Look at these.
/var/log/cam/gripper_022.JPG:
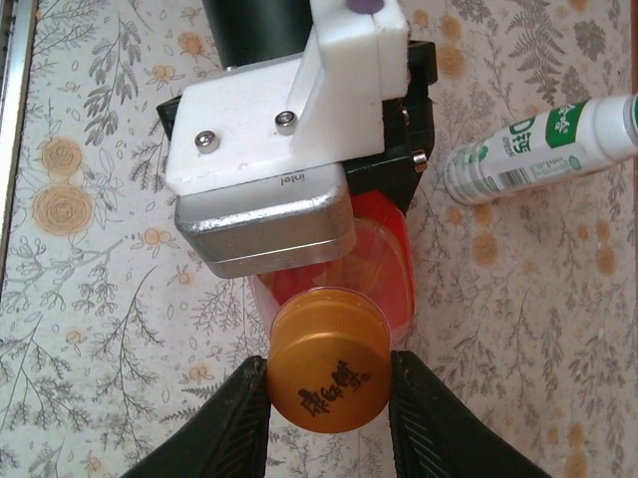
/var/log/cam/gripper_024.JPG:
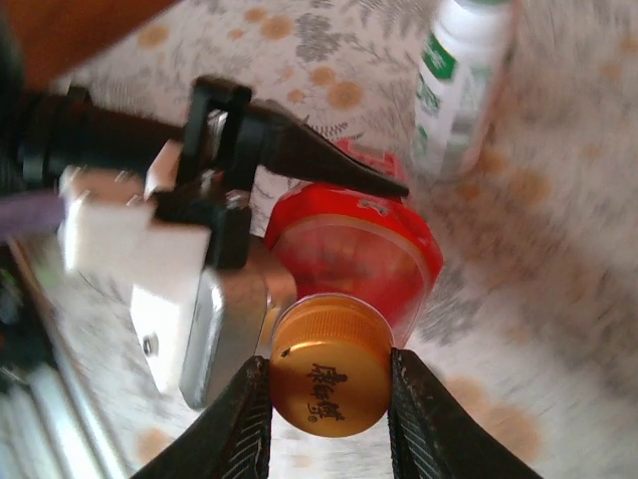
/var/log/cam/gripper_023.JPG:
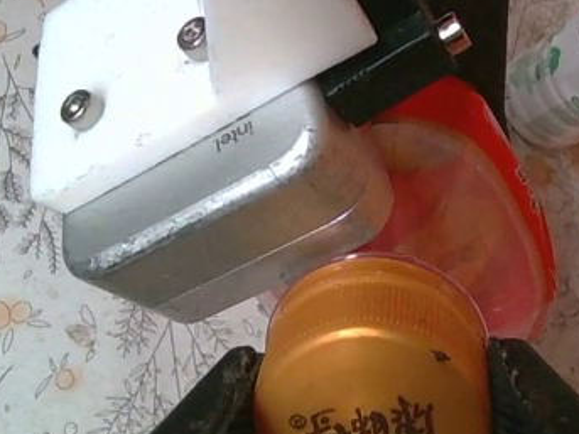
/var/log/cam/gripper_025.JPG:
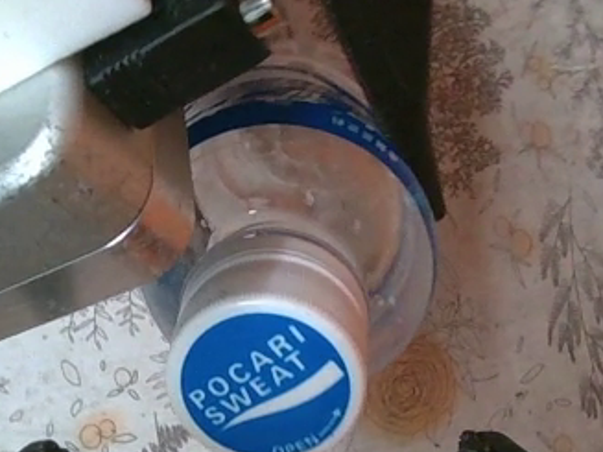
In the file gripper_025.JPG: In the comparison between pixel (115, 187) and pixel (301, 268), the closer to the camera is pixel (115, 187).
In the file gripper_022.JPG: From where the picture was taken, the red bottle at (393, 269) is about thirteen centimetres away.
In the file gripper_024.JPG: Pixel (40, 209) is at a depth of eight centimetres.
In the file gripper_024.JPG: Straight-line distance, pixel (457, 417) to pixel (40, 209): nine centimetres.
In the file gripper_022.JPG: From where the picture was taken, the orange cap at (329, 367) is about nine centimetres away.
